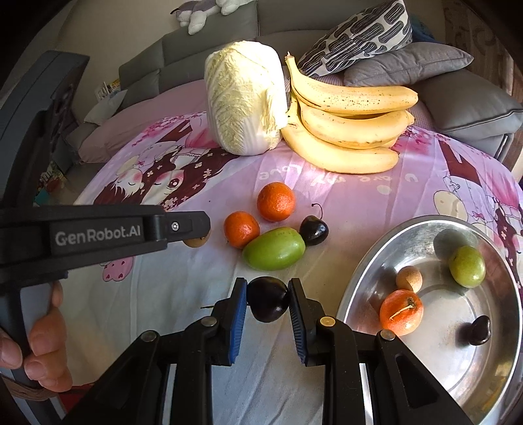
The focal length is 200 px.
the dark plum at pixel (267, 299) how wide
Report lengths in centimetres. I'd say 2.5 cm.
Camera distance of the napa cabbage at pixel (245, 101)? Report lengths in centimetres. Roughly 19.1 cm.
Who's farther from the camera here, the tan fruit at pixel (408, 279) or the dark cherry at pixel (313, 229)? I'd go with the dark cherry.
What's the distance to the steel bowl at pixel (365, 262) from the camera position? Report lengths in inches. Close to 5.4 in.
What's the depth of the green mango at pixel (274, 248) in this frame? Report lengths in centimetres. I'd say 16.7 cm.
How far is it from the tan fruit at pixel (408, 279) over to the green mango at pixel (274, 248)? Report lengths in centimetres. Approximately 11.8 cm.
